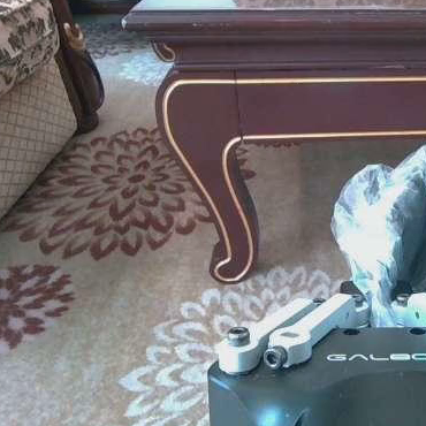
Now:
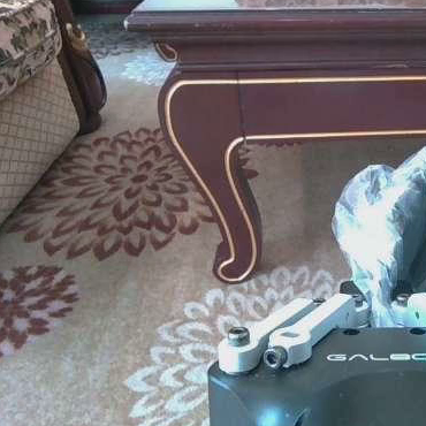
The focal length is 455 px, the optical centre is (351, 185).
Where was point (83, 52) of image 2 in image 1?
[81, 52]
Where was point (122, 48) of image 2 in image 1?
[120, 48]
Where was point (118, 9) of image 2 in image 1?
[116, 9]
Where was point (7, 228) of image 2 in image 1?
[3, 227]
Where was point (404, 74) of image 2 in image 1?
[401, 75]
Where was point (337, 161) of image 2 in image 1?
[336, 161]
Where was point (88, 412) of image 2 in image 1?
[83, 412]
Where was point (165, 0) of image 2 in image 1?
[163, 0]
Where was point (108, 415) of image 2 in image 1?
[104, 414]
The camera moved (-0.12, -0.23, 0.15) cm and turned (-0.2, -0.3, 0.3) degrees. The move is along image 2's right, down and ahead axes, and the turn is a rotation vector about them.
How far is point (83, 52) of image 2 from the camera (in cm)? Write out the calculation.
Match in image 1: (81, 52)
Lens distortion: small
Corrected for the turn = (81, 52) rotated by (0.2, 0.3, -0.3) degrees = (83, 52)
Disparity in x = 83 − 83 = 0 px, too small to triangulate
Estimated depth ≈ 126.8 cm
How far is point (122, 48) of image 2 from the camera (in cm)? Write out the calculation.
Match in image 1: (120, 48)
Lens distortion: small
Corrected for the turn = (120, 48) rotated by (0.2, 0.3, -0.3) degrees = (122, 48)
Disparity in x = 122 − 122 = 0 px, too small to triangulate
Estimated depth ≈ 201.0 cm
